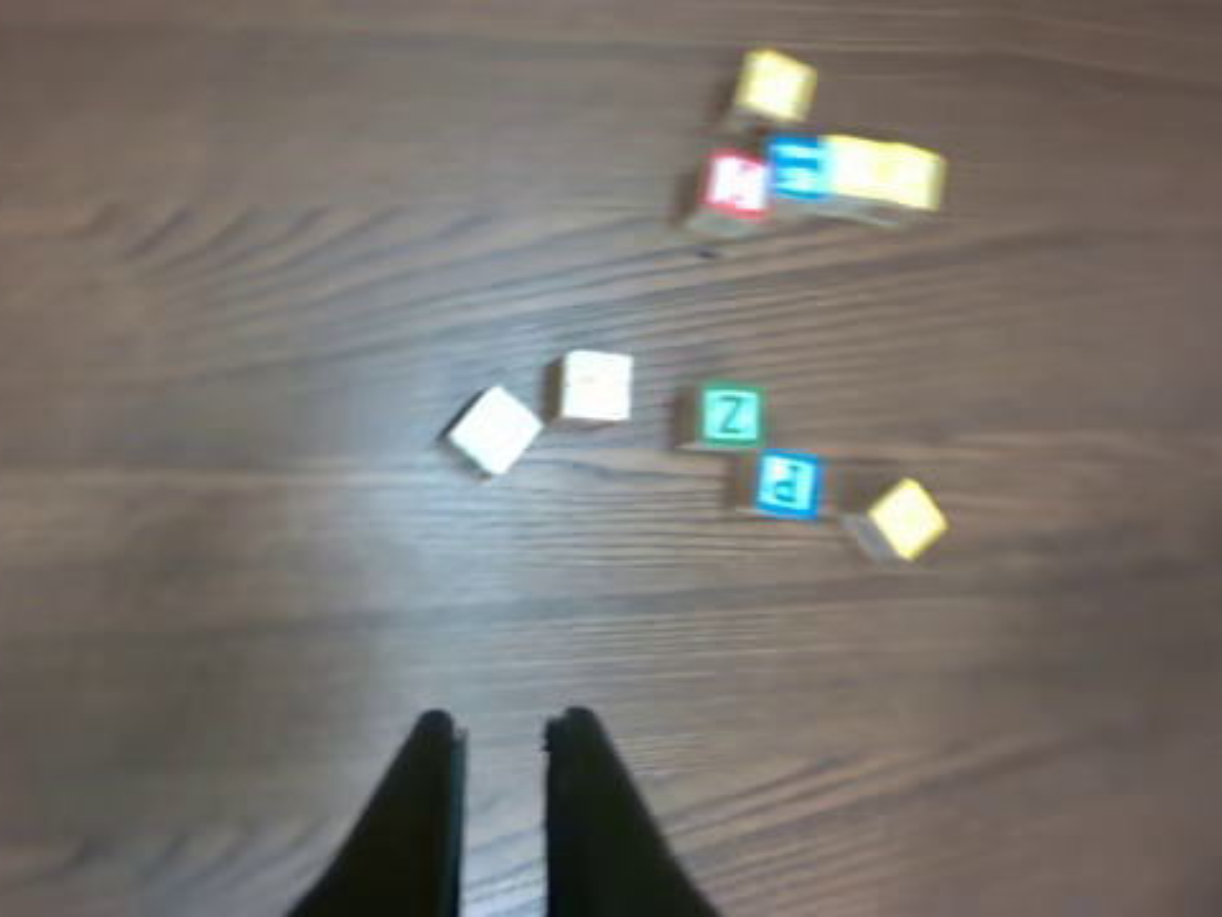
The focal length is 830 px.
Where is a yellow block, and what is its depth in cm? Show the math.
Location: (907, 518)
Edge pixels: (888, 494), (928, 544)
Size in the image = √((928 - 888)² + (544 - 494)²) = 64 px
True size ≈ 3.2 cm
Distance from the camera = focal length × true size / size in the image = 830 × 3.2 / 64 = 41.5 cm
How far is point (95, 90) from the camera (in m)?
0.379
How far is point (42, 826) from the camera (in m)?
0.357
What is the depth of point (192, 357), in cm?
38.0
